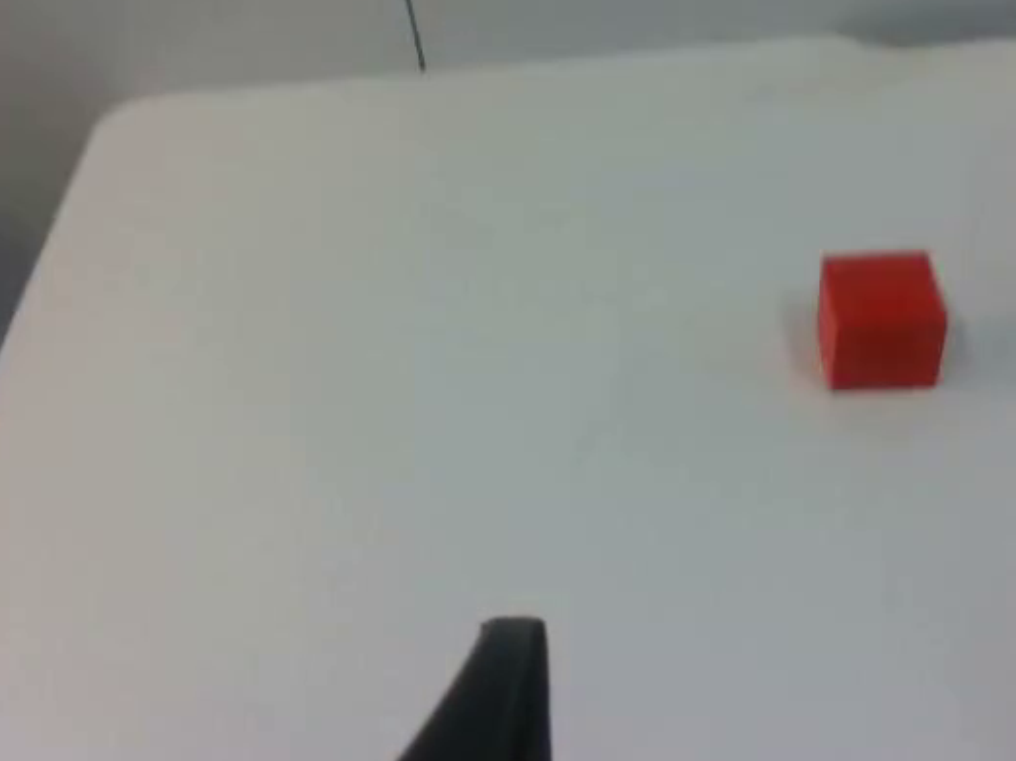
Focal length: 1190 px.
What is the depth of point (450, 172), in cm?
72.4
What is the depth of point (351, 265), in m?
0.666
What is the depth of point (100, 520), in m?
0.544
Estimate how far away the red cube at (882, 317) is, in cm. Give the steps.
True size ≈ 6.2 cm
Endpoints: (880, 254), (885, 387)
Size in the image = sqrt((885 - 880)^2 + (387 - 254)^2) = 133 px
Depth = focal length * true size / size in the image = 1190 * 6.2 / 133 = 55.5 cm
